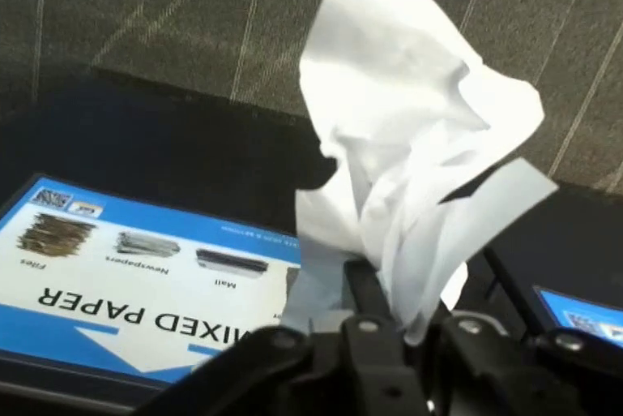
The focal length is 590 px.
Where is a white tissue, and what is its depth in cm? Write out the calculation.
Position in the image: (420, 115)
Endpoints: (413, 342), (435, 4)
Size in the image = √((435 − 413)² + (342 − 4)²) = 339 px
True size ≈ 9.1 cm
Distance = focal length × true size / size in the image = 590 × 9.1 / 339 = 15.8 cm
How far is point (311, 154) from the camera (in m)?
0.78
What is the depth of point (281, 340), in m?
0.12
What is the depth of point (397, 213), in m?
0.16
